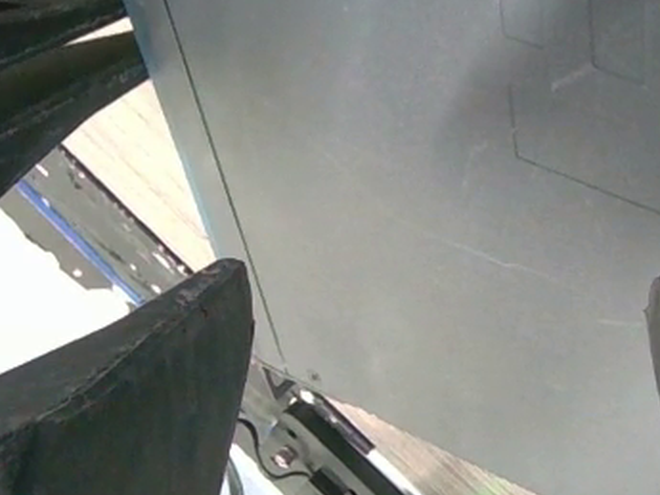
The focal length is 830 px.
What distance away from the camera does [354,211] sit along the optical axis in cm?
21.3

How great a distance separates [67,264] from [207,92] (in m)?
0.294

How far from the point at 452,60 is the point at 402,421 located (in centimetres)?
13.0

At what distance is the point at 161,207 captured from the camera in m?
0.387

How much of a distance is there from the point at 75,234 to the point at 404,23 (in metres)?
0.339

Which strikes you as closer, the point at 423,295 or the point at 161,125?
the point at 423,295

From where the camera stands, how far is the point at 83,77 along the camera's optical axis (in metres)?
0.240

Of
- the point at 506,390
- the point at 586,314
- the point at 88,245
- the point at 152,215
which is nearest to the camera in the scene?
the point at 586,314

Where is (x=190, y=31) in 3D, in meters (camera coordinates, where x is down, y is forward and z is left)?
(-0.056, 0.217, 0.035)

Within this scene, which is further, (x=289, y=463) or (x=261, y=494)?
(x=261, y=494)

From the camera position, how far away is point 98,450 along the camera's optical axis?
0.095 meters

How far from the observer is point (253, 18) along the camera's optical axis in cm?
19.7

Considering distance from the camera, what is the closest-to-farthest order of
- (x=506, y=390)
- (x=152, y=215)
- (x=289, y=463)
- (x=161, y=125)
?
(x=506, y=390) < (x=161, y=125) < (x=152, y=215) < (x=289, y=463)

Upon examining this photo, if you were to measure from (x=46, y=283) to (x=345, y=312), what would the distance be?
1.120 feet

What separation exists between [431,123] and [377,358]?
9.2cm

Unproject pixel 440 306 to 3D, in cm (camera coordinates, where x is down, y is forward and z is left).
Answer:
(1.5, 21.1, -2.9)

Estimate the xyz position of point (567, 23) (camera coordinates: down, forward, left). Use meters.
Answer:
(-0.039, 0.138, -0.042)

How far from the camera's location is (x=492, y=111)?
0.532ft

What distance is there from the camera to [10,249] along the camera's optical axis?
21.53 inches

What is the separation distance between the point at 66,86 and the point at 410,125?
10.7 centimetres

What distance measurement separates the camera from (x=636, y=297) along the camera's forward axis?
16.4 centimetres

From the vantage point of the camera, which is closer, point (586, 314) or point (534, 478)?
point (586, 314)

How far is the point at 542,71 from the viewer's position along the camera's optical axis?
14.8 centimetres
